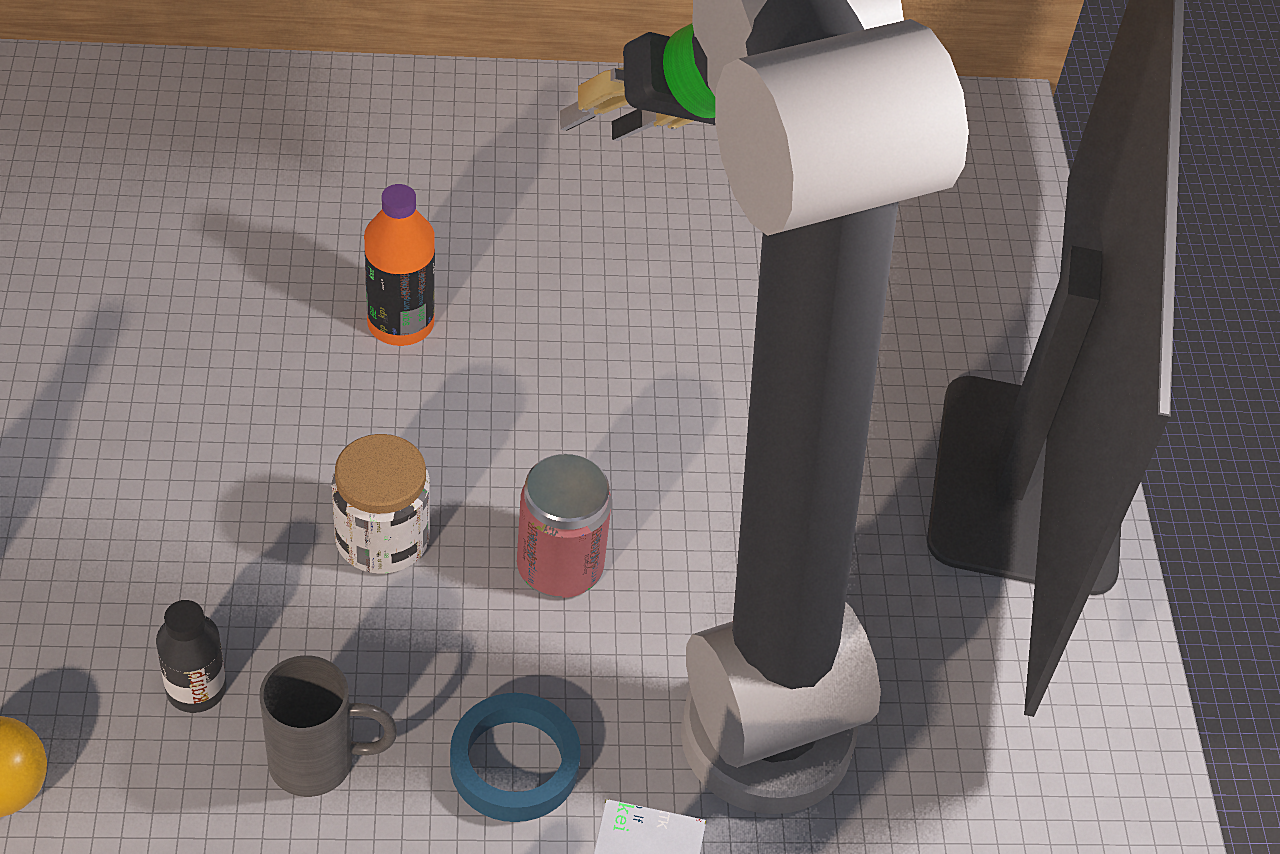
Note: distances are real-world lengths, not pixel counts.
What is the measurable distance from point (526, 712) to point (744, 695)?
0.682 ft

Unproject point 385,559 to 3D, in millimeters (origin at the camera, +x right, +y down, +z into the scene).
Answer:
(-214, 112, 1730)

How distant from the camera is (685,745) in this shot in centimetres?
165.5

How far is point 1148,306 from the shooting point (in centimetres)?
141.8

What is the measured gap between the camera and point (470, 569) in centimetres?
176.2

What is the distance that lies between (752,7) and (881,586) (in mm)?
581

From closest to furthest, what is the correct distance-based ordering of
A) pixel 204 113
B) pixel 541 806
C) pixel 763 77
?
pixel 763 77, pixel 541 806, pixel 204 113

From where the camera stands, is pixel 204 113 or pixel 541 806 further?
pixel 204 113

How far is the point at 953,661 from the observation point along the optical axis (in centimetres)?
174.4

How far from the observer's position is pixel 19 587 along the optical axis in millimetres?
1715

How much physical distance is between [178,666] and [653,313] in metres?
0.60

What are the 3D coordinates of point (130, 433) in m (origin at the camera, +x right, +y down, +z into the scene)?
(-0.453, 0.006, 1.823)

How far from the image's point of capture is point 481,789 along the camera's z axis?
1.61 metres

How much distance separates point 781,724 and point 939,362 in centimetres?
52.1

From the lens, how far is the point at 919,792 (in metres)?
1.66

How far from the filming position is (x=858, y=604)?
1.77m

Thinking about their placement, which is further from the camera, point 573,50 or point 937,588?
point 573,50
